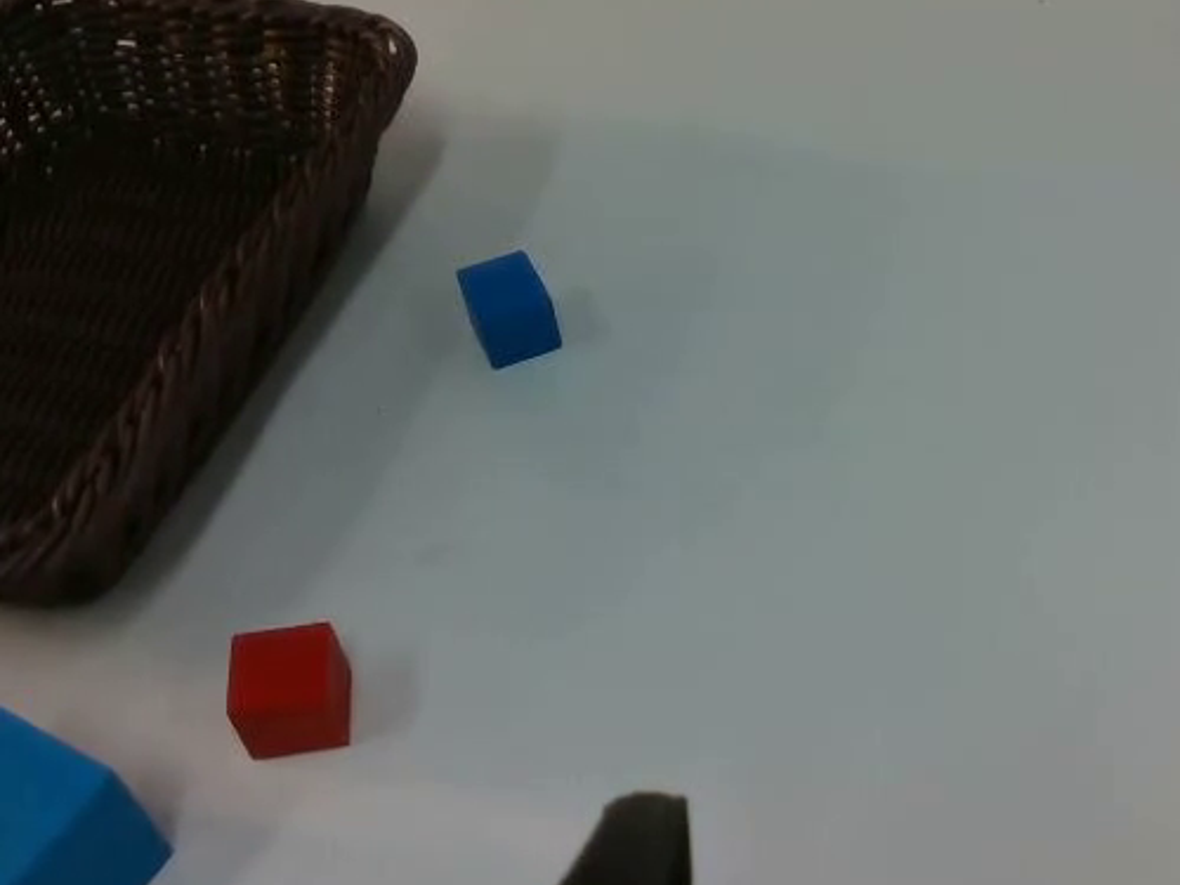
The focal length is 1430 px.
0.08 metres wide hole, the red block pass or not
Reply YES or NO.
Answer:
YES
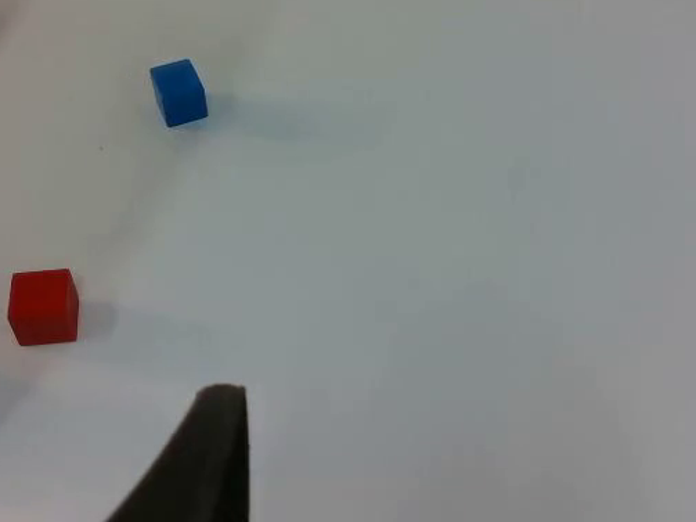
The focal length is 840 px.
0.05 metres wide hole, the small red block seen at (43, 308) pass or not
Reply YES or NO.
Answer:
YES
